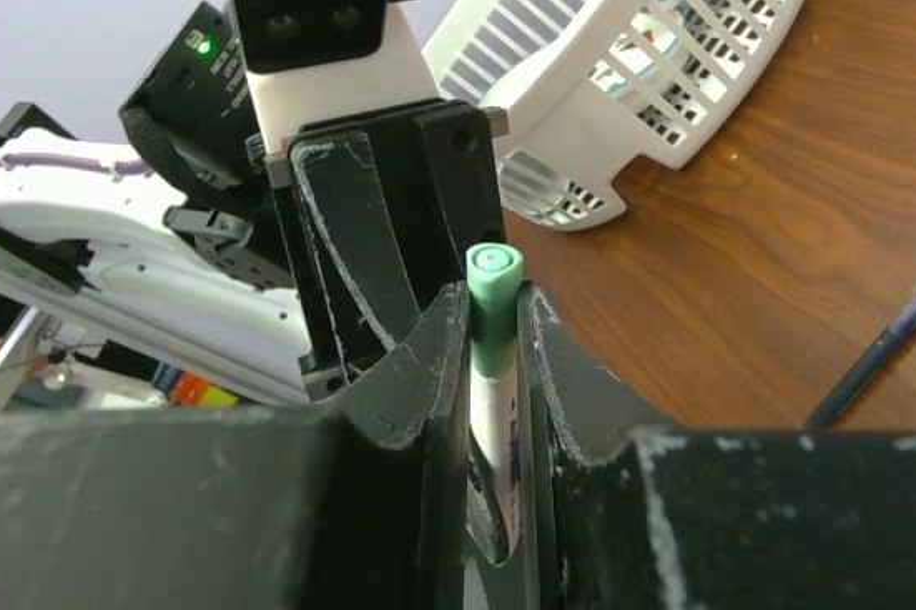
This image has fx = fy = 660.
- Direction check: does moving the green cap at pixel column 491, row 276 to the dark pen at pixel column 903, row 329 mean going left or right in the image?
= right
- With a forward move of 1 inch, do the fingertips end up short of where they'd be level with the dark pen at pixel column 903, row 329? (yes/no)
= Yes
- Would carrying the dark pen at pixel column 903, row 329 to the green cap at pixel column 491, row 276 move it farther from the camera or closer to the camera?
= closer
